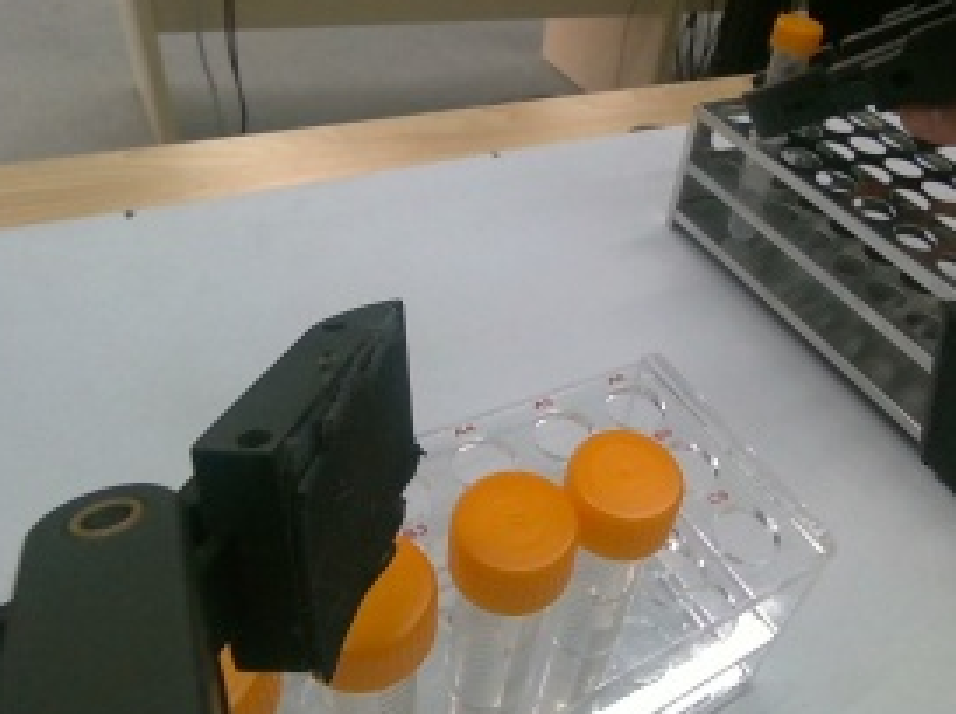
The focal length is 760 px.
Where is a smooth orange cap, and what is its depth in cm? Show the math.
Position in the image: (625, 477)
Endpoints: (625, 432), (625, 558)
Size in pixels = 558 - 432 = 126 px
Actual size ~ 2.2 cm
Distance from the camera = focal length * actual size / size in pixels = 760 * 2.2 / 126 = 13.3 cm
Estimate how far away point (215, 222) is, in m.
0.370
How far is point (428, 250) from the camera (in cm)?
37.9
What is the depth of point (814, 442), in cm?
31.7
